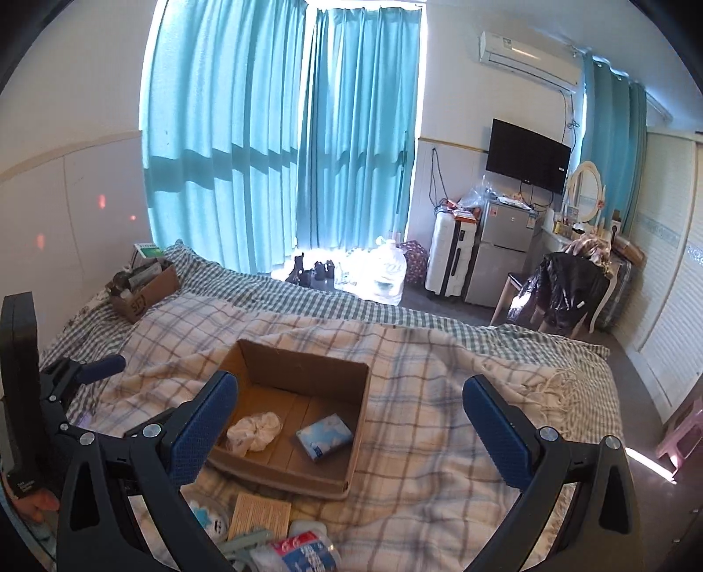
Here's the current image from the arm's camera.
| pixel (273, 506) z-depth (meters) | 0.262 |
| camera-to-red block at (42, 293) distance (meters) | Not in frame |
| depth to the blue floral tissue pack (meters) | 0.360 |
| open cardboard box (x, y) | (303, 368) |
